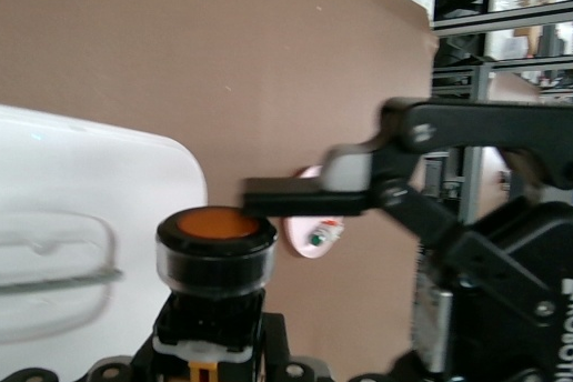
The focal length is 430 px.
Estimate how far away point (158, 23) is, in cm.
55.5
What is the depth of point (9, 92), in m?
0.43
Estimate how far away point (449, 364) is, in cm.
14.4
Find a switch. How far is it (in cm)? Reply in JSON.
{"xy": [215, 235], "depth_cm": 11.8}
